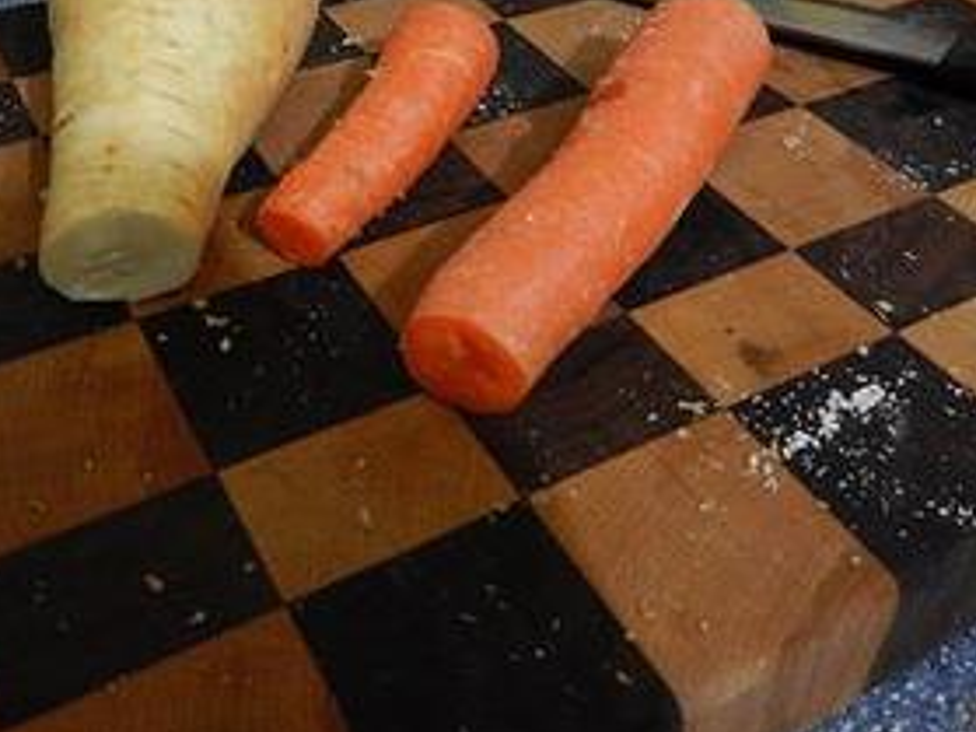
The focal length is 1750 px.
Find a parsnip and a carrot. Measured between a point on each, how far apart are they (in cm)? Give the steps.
Parsnip: at (162, 61), depth ≈ 41.7 cm
Carrot: at (589, 204), depth ≈ 39.6 cm
Offset in the image plane ≈ 10.5 cm
Depth offset = 41.7 - 39.6 = 2.1 cm
Straight-line distance = sqrt(offset in the image plane^2 + depth offset^2) = sqrt(10.5^2 + 2.1^2) = 10.7 cm
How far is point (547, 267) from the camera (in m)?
0.380
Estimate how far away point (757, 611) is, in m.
0.337
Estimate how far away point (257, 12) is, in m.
0.442
